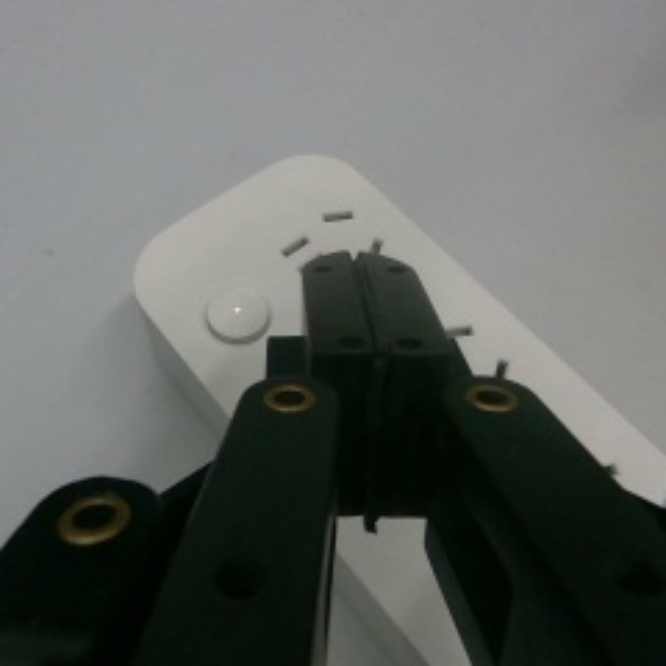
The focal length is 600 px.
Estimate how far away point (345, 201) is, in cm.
16.0
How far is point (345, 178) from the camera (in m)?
0.16
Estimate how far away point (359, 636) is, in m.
0.14
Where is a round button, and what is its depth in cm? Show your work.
Location: (234, 312)
Endpoints: (206, 314), (267, 314)
Size in pixels = 267 - 206 = 61 px
Actual size ≈ 1.4 cm
Distance = focal length * actual size / size in pixels = 600 * 1.4 / 61 = 13.8 cm
